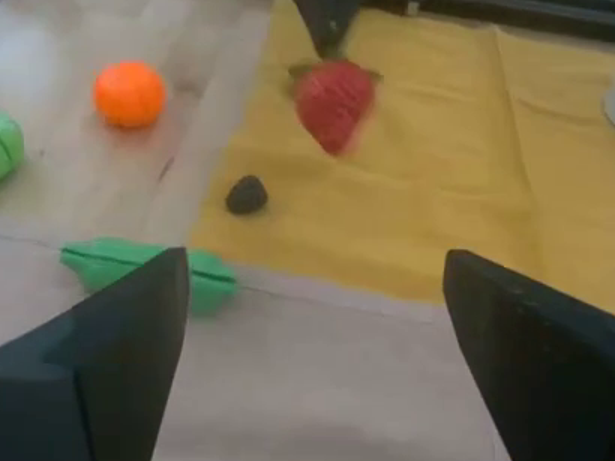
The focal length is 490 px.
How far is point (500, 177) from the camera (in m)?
0.358
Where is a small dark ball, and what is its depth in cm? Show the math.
Position in the image: (249, 194)
Edges: (227, 195), (267, 195)
Span in the image = 267 - 227 = 40 px
Actual span ≈ 2.6 cm
Depth = focal length * actual span / span in the image = 490 * 2.6 / 40 = 31.9 cm
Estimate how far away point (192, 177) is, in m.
0.338
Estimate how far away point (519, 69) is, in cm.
45.3
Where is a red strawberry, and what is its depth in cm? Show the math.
Position in the image: (335, 87)
Edges: (310, 133), (353, 64)
Span in the image = sqrt((353 - 310)^2 + (133 - 64)^2) = 81 px
Actual span ≈ 3.1 cm
Depth = focal length * actual span / span in the image = 490 * 3.1 / 81 = 18.8 cm
